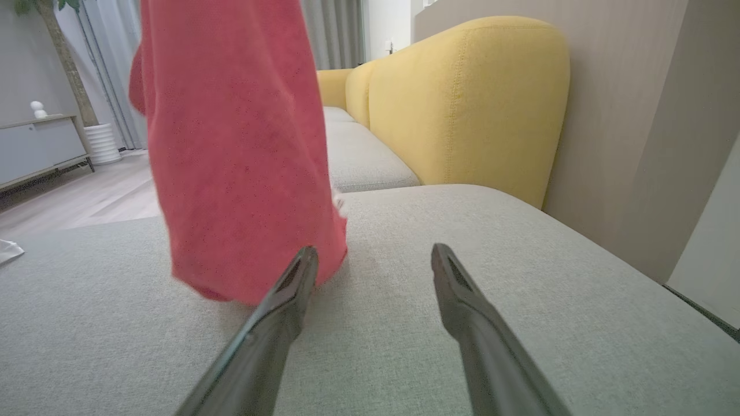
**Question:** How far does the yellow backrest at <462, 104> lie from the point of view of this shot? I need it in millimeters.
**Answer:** 623 mm

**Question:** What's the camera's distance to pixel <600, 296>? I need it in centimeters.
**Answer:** 26.6 cm

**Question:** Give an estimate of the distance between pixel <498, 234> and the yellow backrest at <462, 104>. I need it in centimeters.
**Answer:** 38.3 cm

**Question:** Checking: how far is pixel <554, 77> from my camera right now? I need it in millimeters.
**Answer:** 613 mm

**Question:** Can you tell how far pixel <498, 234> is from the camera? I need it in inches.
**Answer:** 14.6 in

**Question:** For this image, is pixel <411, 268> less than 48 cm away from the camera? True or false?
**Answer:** True

